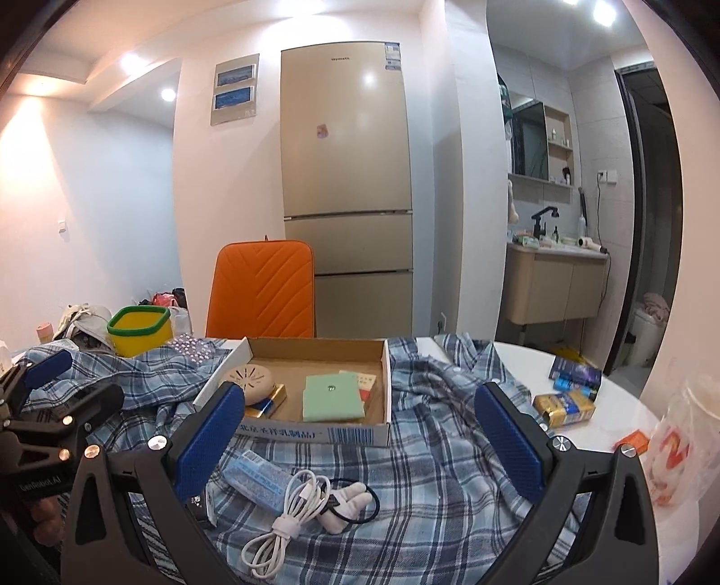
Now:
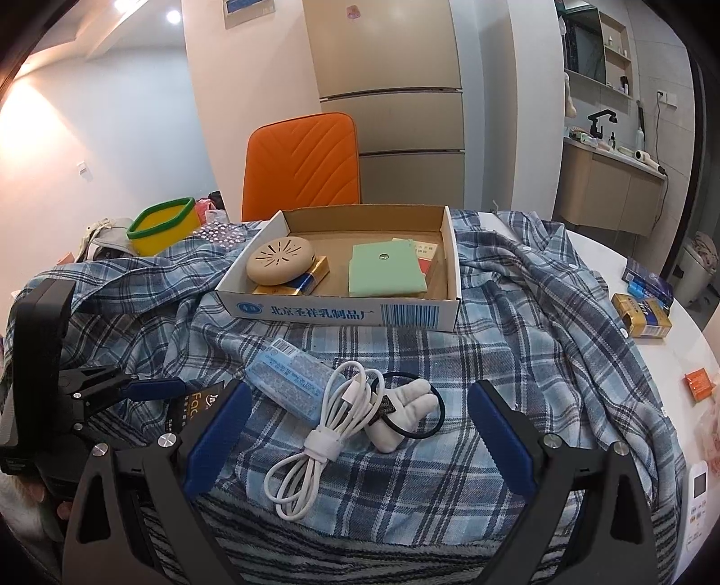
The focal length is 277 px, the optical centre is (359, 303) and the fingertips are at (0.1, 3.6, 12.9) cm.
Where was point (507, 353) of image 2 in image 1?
[429, 460]
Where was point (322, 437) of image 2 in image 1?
[286, 521]
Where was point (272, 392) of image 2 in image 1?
[244, 489]
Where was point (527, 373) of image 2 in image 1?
[448, 473]
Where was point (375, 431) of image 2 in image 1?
[325, 519]
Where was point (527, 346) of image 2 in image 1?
[449, 453]
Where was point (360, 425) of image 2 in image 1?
[313, 514]
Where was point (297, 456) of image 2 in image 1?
[267, 535]
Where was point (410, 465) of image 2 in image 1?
[353, 542]
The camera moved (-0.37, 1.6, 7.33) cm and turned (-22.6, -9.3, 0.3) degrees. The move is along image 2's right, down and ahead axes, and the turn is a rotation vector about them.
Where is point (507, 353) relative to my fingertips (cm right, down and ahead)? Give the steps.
Same point in image 1: (429, 460)
Lens distortion: too large to triangulate
Estimated depth ≈ 19.1 cm
Right of the camera ≈ 11.5 cm
Down from the camera ≈ 3.8 cm
From the fingertips = (right, down, depth) − fingertips = (11.5, 3.8, 19.1) − (0.1, 3.6, 12.9) = (11.4, 0.2, 6.2) cm
Would the fingertips close on that exact spot? no
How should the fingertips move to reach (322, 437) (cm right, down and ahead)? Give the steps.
Same point in image 1: (286, 521)
Lens distortion: too large to triangulate
Estimated depth ≈ 15.0 cm
Right of the camera ≈ -2.2 cm
Down from the camera ≈ 7.9 cm
From the fingertips = (right, down, depth) − fingertips = (-2.2, 7.9, 15.0) − (0.1, 3.6, 12.9) = (-2.3, 4.3, 2.1) cm
Would the fingertips close on that exact spot? no
